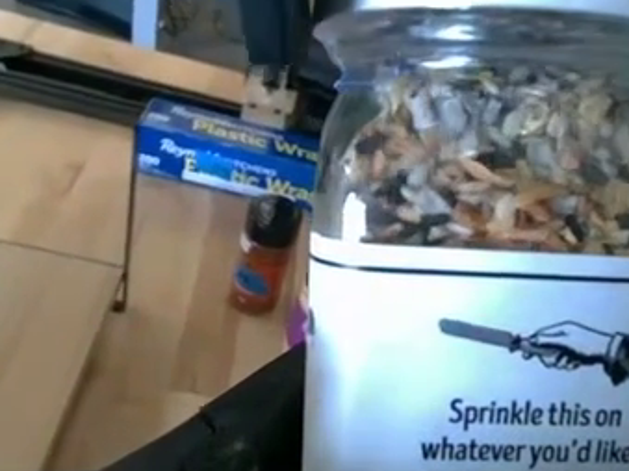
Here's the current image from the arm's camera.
What's the distance from my viewpoint to the white-capped spice jar at pixel column 522, row 325? Use millimeters. If something is missing from the image, reply "missing". 53 millimeters
Does point column 58, row 2 lie beyond 6000 millimeters of the camera? No
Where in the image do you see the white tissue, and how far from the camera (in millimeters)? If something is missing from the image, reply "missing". missing
